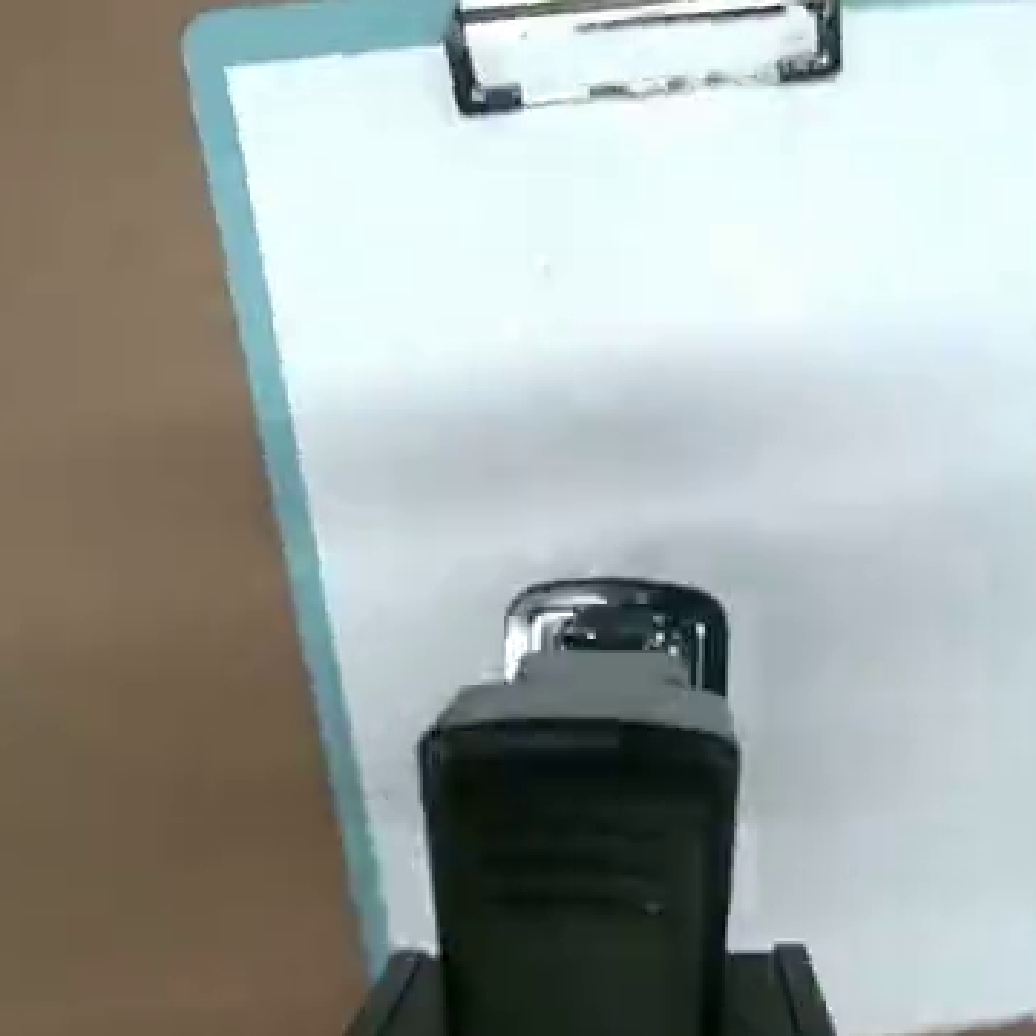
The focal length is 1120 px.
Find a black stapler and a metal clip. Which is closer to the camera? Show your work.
Black stapler: at (585, 902), depth ≈ 11.3 cm
Metal clip: at (643, 33), depth ≈ 27.0 cm
Depths: 11.3 < 27.0
Closer to the camera: black stapler
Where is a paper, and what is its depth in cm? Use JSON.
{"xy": [925, 666], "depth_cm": 32.3}
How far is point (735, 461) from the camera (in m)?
0.302
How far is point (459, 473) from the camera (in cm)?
29.5
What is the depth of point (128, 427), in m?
0.286
